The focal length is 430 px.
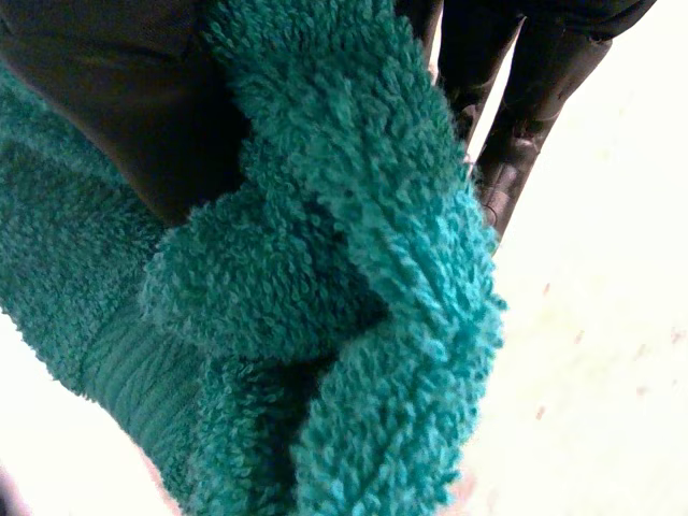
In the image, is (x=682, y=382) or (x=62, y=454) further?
(x=682, y=382)

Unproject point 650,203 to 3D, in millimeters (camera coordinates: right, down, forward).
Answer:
(336, -55, 454)

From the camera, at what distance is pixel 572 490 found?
0.440 meters

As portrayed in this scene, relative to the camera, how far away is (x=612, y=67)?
1.565 feet

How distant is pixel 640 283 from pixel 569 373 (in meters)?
0.123

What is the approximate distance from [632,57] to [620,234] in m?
0.208

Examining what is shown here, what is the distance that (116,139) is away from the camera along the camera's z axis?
16.4 centimetres

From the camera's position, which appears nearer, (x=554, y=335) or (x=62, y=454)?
(x=62, y=454)

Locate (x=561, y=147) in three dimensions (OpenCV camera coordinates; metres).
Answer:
(0.245, -0.118, 0.466)

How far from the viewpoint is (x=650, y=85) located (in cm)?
47.6

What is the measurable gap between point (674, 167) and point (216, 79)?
0.512 m

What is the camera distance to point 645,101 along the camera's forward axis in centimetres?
47.4

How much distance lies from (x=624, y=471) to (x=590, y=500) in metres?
0.046

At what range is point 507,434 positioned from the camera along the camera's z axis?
44.4 cm

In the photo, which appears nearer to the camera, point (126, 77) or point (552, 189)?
point (126, 77)

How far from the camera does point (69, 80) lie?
0.487 ft

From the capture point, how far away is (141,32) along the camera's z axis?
144mm

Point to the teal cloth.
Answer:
(323, 278)
